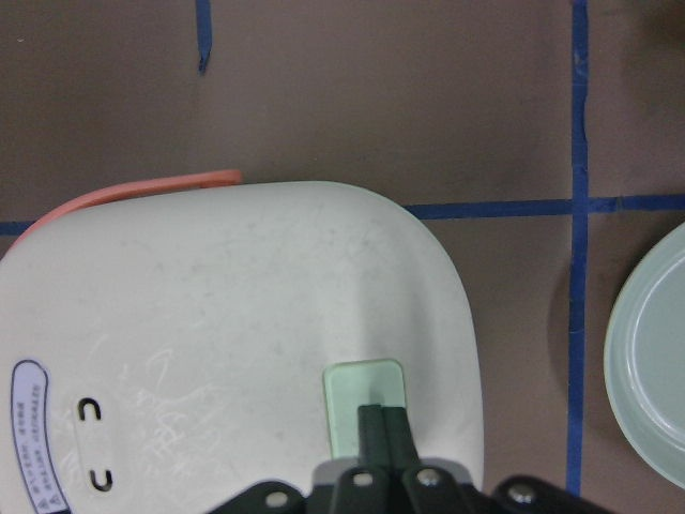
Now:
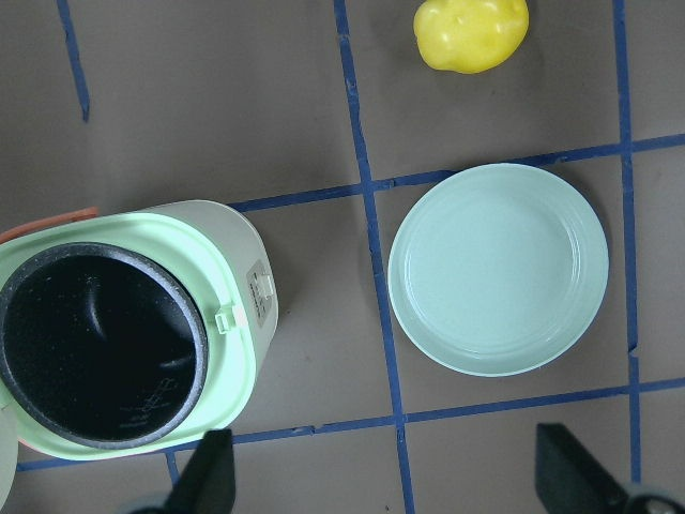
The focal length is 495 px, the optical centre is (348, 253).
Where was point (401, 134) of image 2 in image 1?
[642, 136]
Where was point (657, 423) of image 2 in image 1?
out of view
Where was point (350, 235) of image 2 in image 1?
[544, 270]
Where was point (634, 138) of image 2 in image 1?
out of view
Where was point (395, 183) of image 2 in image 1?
[622, 205]
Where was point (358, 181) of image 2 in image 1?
[568, 196]
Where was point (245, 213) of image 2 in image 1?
hidden
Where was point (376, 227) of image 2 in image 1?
[583, 264]
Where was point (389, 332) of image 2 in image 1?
[577, 415]
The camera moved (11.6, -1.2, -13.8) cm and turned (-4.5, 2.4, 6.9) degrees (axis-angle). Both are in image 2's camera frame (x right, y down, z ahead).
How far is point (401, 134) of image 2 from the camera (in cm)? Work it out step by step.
In image 1: (642, 136)
Lens distortion: small
Corrected for the turn = (642, 136) rotated by (4.5, -2.4, -6.9) degrees = (603, 64)
Shift in x = 603 - 401 = 202 px
Pixels from centre = 603 - 348 = 255 px
Depth = (focal length * move right - pixels from centre * move ahead) / shift = (495 * 11.6 - 255 * (-13.8)) / 202 = (5742 - (-3519)) / 202 = 9261 / 202 = 45.8 cm
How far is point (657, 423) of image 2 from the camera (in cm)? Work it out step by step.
In image 1: out of view, so can't triangulate
Estimated depth: about 51.1 cm
